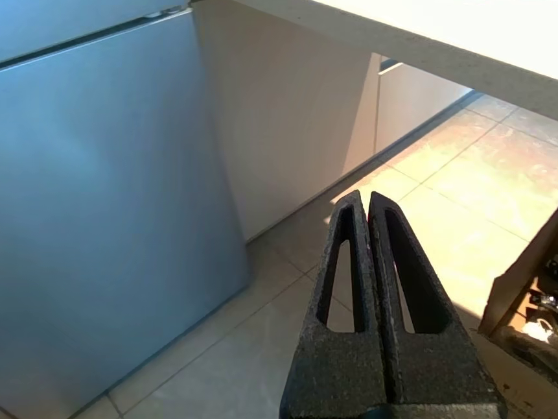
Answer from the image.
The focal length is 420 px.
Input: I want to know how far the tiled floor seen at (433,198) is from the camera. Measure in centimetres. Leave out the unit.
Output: 141.9
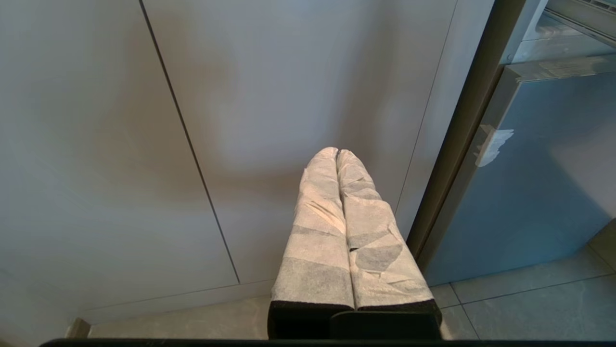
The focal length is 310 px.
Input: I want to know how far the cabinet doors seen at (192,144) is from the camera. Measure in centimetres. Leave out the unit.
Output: 56.3
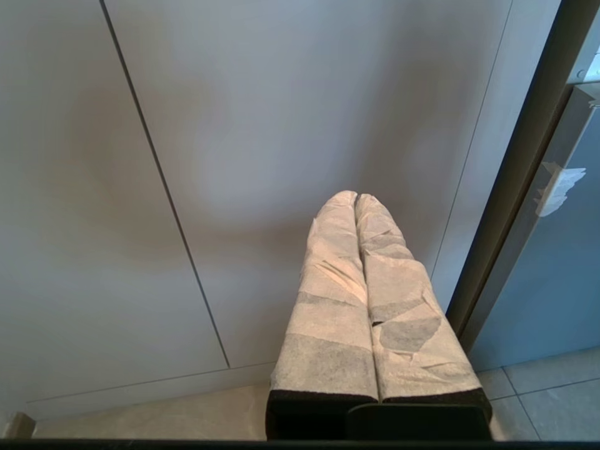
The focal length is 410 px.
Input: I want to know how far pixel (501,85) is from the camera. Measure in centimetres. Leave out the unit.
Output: 54.6
